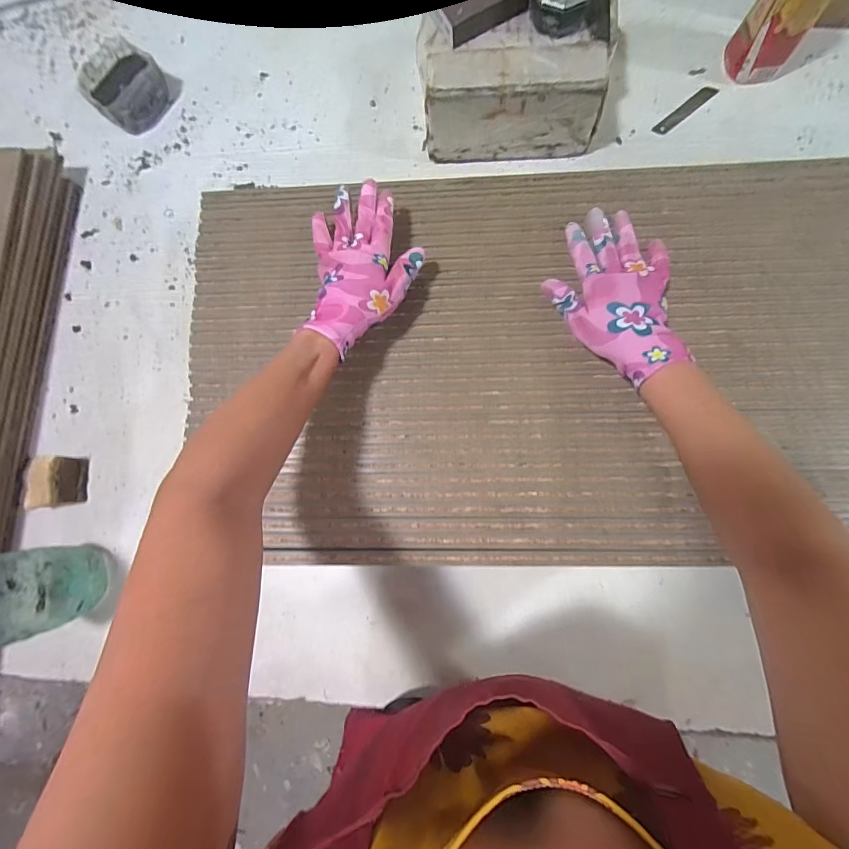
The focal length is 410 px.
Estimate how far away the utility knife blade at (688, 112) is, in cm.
54.5
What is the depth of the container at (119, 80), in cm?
58.4
